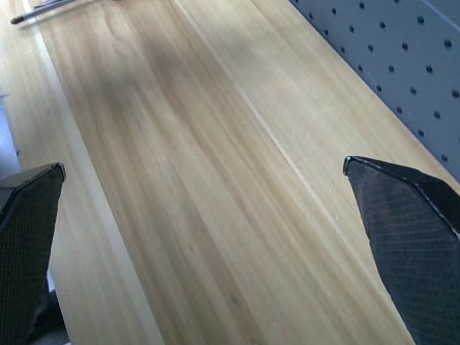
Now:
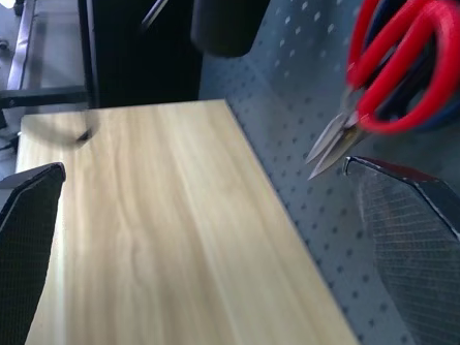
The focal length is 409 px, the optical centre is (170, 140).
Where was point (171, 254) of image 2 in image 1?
[143, 11]
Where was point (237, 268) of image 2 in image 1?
[207, 8]
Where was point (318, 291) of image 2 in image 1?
[286, 10]
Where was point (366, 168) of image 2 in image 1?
on the gripper
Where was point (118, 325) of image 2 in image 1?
[109, 73]
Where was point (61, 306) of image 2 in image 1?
[52, 71]
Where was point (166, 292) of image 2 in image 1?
[146, 40]
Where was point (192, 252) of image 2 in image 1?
[163, 5]
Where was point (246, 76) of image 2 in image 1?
out of view
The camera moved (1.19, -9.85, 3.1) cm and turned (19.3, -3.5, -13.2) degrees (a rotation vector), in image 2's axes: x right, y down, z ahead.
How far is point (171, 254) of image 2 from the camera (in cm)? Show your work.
In image 1: (143, 11)
Lens distortion: small
With the camera's turn undone = (143, 11) rotated by (-19.3, 3.5, 13.2) degrees = (182, 152)
Parallax in y = 152 - 254 = -102 px
Pixels from centre = 152 - 140 = 12 px
Depth = (focal length × move down - pixels from centre × move ahead) / parallax = (409 × (-9.85) - 12 × 3.1) / (-102) = (-4028.65 - 37.2) / (-102) = -4065.85 / (-102) = 39.9 cm
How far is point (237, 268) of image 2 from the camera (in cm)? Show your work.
In image 1: (207, 8)
Lens distortion: small
With the camera's turn undone = (207, 8) rotated by (-19.3, 3.5, 13.2) degrees = (243, 163)
Parallax in y = 163 - 268 = -105 px
Pixels from centre = 163 - 140 = 23 px
Depth = (focal length × move down - pixels from centre × move ahead) / parallax = (409 × (-9.85) - 23 × 3.1) / (-105) = (-4028.65 - 71.3) / (-105) = -4099.95 / (-105) = 39.0 cm
